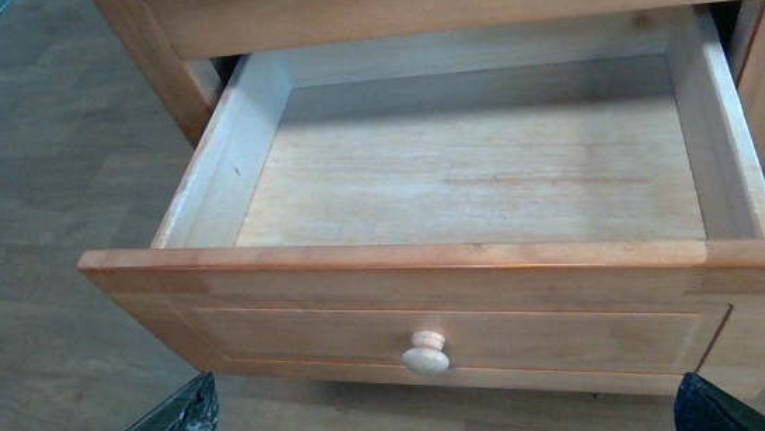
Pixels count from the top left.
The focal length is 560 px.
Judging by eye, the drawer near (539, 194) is 16in from the camera.
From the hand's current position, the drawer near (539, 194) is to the right.
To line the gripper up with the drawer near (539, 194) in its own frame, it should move 4in to the right and 4in down.
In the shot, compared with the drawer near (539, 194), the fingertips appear lower.
